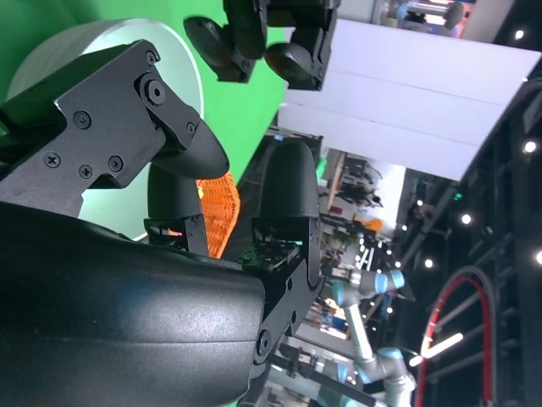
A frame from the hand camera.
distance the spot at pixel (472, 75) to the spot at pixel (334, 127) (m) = 1.00
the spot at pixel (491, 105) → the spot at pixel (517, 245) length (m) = 2.04
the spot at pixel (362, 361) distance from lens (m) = 1.56
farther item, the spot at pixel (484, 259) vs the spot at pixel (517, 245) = spot at pixel (484, 259)
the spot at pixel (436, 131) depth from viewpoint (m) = 2.33
